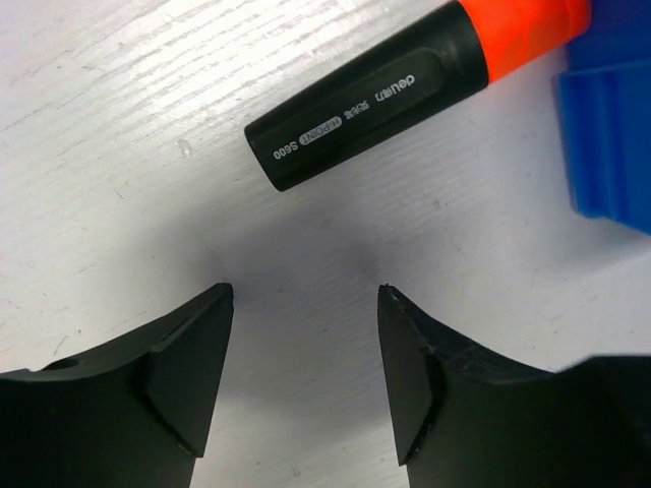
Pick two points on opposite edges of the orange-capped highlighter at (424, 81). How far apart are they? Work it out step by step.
Actual size ≈ 2.6 cm
Endpoints: (397, 34), (441, 111)
Size in pixels = √((441 - 397)² + (111 - 34)²) = 89 px
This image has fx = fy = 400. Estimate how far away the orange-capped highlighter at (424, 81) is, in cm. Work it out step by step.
Depth = focal length × actual size / size in pixels = 400 × 2.6 / 89 = 11.7 cm
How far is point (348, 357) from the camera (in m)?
0.16
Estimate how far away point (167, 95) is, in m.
0.12
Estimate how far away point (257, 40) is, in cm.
12.2
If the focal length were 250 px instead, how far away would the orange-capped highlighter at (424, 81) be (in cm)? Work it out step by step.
Depth = focal length × actual size / size in pixels = 250 × 2.6 / 89 = 7.3 cm
